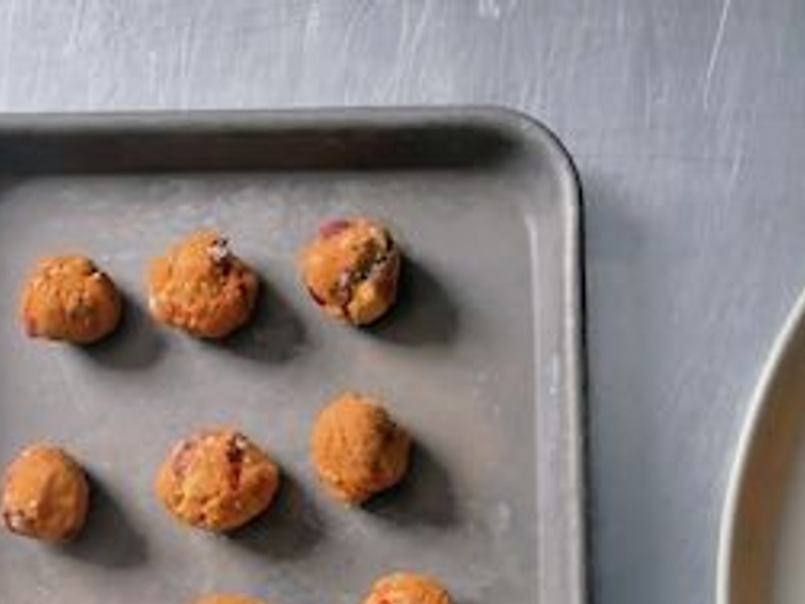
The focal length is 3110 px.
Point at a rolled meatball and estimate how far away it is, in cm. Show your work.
Location: (216, 480)
Edges: (153, 481), (278, 477)
Apparent size = sqrt((278 - 153)^2 + (481 - 477)^2) = 125 px
Actual size ≈ 4.2 cm
Distance = focal length * actual size / apparent size = 3110 * 4.2 / 125 = 104.5 cm
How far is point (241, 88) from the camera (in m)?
1.071
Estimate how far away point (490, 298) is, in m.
1.056
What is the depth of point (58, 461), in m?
1.038
